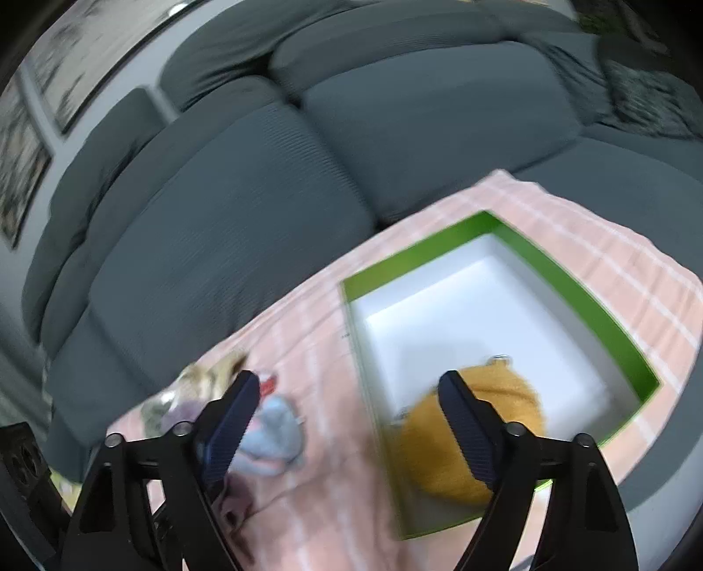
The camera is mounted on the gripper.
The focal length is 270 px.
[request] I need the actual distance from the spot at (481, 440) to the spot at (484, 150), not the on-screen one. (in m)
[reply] 0.533
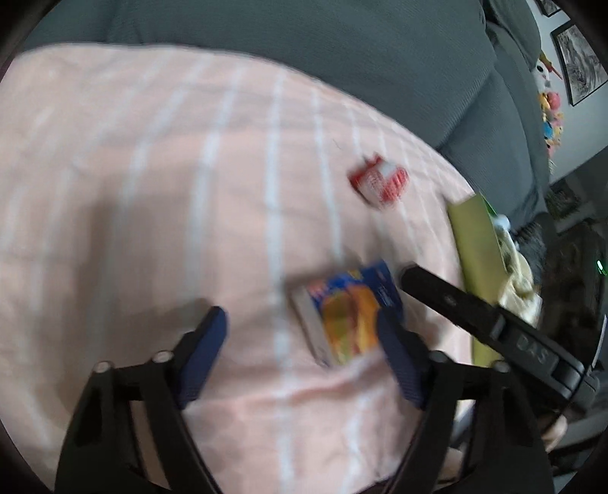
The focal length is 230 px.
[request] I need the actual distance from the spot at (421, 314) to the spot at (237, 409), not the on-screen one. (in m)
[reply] 0.183
